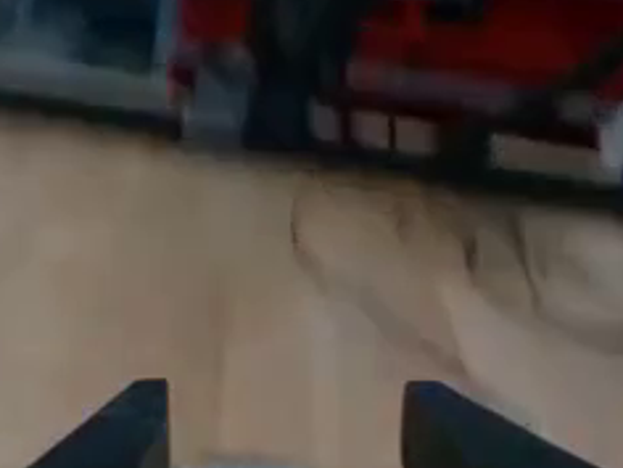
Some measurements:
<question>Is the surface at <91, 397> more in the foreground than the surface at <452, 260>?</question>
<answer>yes</answer>
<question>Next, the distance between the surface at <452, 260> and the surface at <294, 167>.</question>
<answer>184mm</answer>
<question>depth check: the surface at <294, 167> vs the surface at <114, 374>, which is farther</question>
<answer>the surface at <294, 167></answer>
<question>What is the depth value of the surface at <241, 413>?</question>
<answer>395mm</answer>
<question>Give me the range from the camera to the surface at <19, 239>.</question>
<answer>516mm</answer>
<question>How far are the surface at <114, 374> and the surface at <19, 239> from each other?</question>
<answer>155mm</answer>
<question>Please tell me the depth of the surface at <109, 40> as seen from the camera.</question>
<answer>3062mm</answer>
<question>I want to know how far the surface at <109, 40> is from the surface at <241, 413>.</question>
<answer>2866mm</answer>
